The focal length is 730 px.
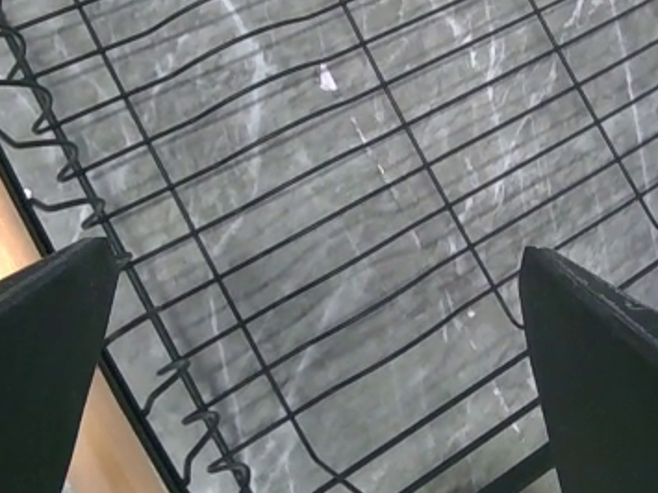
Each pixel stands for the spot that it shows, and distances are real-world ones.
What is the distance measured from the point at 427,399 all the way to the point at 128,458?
0.26 metres

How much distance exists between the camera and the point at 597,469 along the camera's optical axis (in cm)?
10.8

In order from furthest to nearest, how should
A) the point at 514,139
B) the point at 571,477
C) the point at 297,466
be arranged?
the point at 514,139, the point at 297,466, the point at 571,477

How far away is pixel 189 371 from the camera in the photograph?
389 mm

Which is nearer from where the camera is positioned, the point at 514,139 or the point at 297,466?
the point at 297,466

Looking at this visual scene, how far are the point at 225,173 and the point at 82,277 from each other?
0.27m

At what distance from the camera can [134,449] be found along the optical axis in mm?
194

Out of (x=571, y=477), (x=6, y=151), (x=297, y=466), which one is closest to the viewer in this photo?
(x=571, y=477)

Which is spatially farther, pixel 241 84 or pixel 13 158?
pixel 241 84

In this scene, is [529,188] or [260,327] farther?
[529,188]

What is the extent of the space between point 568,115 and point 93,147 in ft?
0.96

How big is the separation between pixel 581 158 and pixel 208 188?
9.42 inches

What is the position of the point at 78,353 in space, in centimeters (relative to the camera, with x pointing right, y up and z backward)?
(-4.5, -1.9, -13.4)

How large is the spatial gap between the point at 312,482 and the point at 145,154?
198mm

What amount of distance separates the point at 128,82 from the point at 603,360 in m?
0.34

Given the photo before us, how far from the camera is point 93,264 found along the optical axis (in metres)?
0.14

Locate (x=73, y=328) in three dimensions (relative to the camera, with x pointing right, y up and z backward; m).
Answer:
(-0.045, -0.014, -0.130)

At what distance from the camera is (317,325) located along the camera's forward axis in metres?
0.41

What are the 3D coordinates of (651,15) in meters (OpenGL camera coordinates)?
(0.225, 0.161, -0.486)

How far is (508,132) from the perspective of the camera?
1.477 ft

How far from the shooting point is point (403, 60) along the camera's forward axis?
434mm

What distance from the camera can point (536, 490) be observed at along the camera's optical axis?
437 mm

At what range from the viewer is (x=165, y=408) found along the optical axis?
0.39 meters
